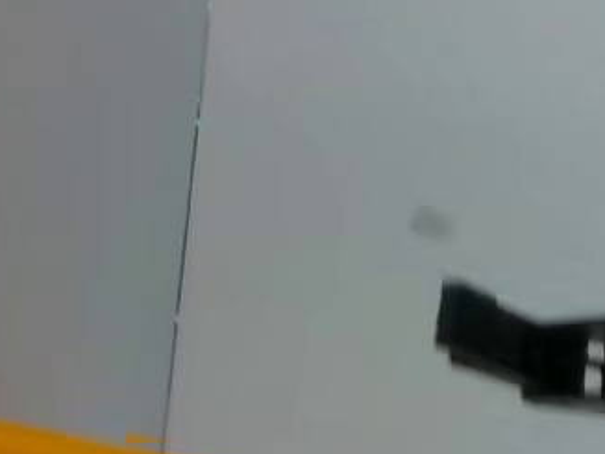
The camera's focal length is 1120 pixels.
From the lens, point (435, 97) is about 86cm away.
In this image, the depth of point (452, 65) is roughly 85cm.
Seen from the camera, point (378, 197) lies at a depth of 87cm.
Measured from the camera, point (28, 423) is 71cm away.
